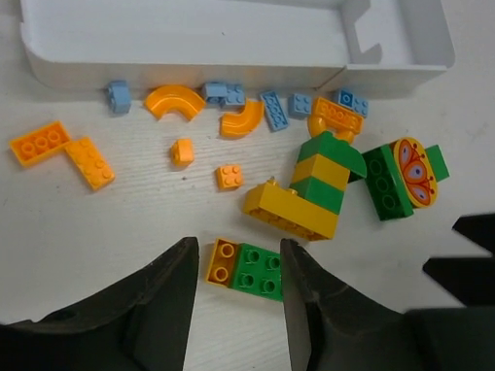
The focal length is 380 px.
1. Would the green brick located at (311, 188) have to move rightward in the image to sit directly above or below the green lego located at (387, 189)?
yes
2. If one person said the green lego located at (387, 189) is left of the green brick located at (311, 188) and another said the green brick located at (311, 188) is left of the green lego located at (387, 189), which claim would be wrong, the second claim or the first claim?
the first claim
